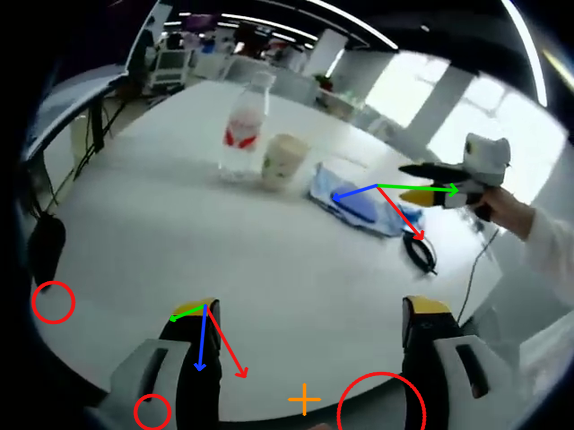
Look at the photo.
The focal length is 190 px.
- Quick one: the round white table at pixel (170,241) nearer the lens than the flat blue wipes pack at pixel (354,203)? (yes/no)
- Yes.
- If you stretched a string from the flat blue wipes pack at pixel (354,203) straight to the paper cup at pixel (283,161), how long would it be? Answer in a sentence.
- Measured point to point, the flat blue wipes pack at pixel (354,203) and the paper cup at pixel (283,161) are 18.2 centimetres apart.
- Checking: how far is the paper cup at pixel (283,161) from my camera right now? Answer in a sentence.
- Measured from the camera, the paper cup at pixel (283,161) is 27.6 centimetres away.
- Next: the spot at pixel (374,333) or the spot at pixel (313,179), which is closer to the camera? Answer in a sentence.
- Of the spot at pixel (313,179) and the spot at pixel (374,333), the one nearer the lens is the spot at pixel (374,333).
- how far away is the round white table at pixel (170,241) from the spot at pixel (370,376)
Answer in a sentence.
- The estimated distance from the round white table at pixel (170,241) to the spot at pixel (370,376) is 29.1 centimetres.
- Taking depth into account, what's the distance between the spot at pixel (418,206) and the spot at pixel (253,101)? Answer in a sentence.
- The distance from the spot at pixel (418,206) to the spot at pixel (253,101) is 63.5 centimetres.
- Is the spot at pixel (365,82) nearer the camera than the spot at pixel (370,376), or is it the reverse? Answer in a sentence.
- Of the two, the spot at pixel (365,82) and the spot at pixel (370,376), the one nearest the camera is the spot at pixel (370,376).
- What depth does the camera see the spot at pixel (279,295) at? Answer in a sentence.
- The spot at pixel (279,295) appears at a camera distance of 20.2 centimetres.
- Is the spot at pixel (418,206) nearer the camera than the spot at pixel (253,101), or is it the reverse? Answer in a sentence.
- In this photo, of the spot at pixel (418,206) and the spot at pixel (253,101), the one closer to the camera is the spot at pixel (253,101).
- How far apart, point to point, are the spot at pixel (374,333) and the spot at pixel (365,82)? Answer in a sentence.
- The vector from the spot at pixel (374,333) to the spot at pixel (365,82) has a length of 518.9 centimetres.
